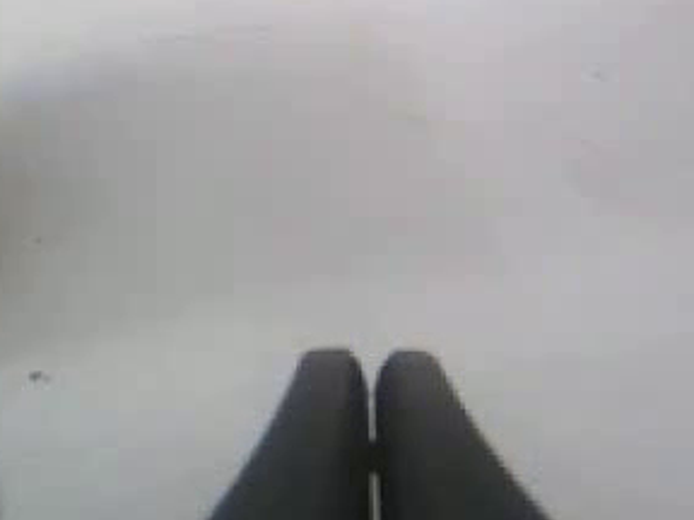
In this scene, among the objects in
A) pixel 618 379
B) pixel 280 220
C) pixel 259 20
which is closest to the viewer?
pixel 618 379

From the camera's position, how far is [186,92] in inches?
18.19

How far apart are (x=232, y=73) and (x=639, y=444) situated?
0.753 feet

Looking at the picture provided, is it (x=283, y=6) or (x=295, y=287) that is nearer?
(x=295, y=287)

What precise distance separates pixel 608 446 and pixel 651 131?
0.443 feet

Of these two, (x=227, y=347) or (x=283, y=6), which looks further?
(x=283, y=6)

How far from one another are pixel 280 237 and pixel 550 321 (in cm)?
9.6

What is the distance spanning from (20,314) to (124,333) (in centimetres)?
3.8

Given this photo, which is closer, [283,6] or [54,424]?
[54,424]

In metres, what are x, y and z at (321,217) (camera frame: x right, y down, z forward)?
(-0.008, -0.014, 0.398)

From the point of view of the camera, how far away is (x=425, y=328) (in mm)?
354

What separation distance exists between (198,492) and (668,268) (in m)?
0.15

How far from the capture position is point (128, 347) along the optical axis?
14.42 inches

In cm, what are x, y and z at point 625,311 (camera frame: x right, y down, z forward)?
(8.1, 1.5, 34.9)

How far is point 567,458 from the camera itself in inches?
12.39

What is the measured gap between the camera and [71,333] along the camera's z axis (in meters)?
0.38

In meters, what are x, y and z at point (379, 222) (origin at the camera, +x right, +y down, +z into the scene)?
(0.011, -0.012, 0.391)

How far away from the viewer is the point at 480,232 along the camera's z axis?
380 millimetres

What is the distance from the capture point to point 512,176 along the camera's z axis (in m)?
0.40

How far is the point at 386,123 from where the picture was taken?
429 mm

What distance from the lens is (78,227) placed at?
0.41 meters

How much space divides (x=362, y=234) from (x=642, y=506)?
0.13m

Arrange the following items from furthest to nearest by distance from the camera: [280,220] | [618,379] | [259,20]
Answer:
[259,20]
[280,220]
[618,379]
